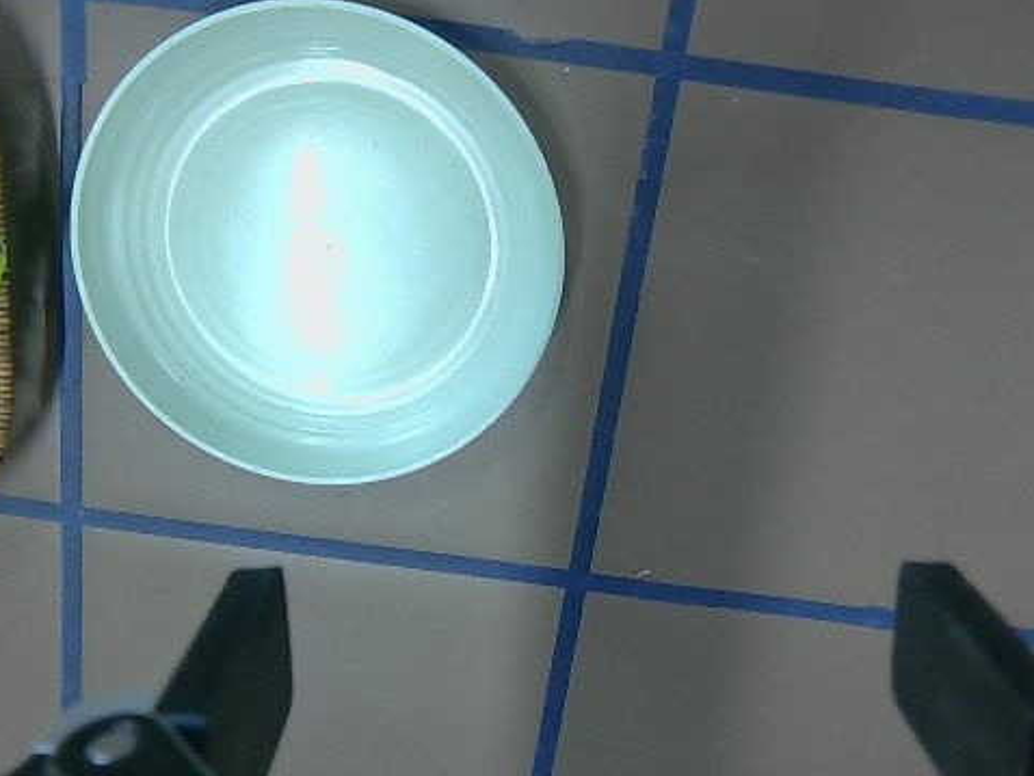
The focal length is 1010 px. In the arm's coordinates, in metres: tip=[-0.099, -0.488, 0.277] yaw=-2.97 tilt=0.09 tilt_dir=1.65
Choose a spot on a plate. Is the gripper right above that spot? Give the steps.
Plate: at (319, 219)
Going straight down, the gripper lands at: (563, 250)
Offset right in the image ≈ -0.100 m
Offset up in the image ≈ 0.012 m
Image right, in the arm's axes = (cos(yaw), sin(yaw)) = (cos(-2.97), sin(-2.97)) = (-0.985, -0.171)
Image up, in the arm's axes = (-sin(yaw), cos(yaw)) = (0.171, -0.985)
Move = offset right × image right + offset up × image up = -0.100 × (-0.985, -0.171) + 0.012 × (0.171, -0.985) = (0.101, 0.005) m
Target = tip + move = (-0.099, -0.488) + (0.101, 0.005) = (0.002, -0.483) m
Distance to move = √(0.101² + 0.005²) = 0.101 m
Lined up (within 0.02 m)? 0.101 ≥ 0.02, so no
